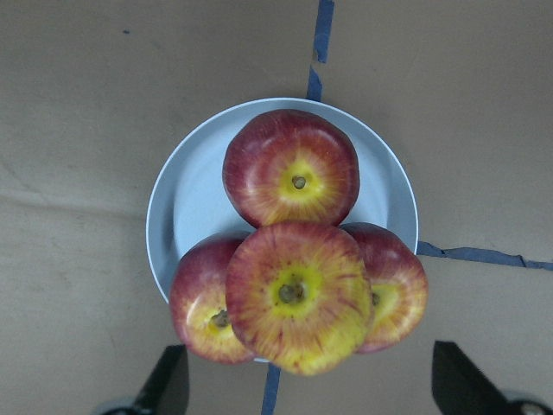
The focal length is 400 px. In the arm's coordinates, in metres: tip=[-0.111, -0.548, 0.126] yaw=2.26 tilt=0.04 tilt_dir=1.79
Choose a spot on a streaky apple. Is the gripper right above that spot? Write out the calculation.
Streaky apple: pixel (290, 164)
Spot straight below the gripper: (308, 353)
Error right in the picture: about -0.002 m
Error up in the picture: about 0.074 m
Picture right, in the arm's axes = (cos(yaw), sin(yaw)) = (cos(2.26), sin(2.26)) = (-0.636, 0.772)
Picture up, in the arm's axes = (-sin(yaw), cos(yaw)) = (-0.772, -0.636)
Move = error right * picture right + error up * picture up = -0.002 * (-0.636, 0.772) + 0.074 * (-0.772, -0.636) = (-0.056, -0.049) m
Goal = tip + move = (-0.111, -0.548) + (-0.056, -0.049) = (-0.167, -0.597) m
Length of the move = sqrt((-0.056)^2 + (-0.049)^2) = 0.074 m
Lined up (within 0.02 m)? 0.074 >= 0.02, so no
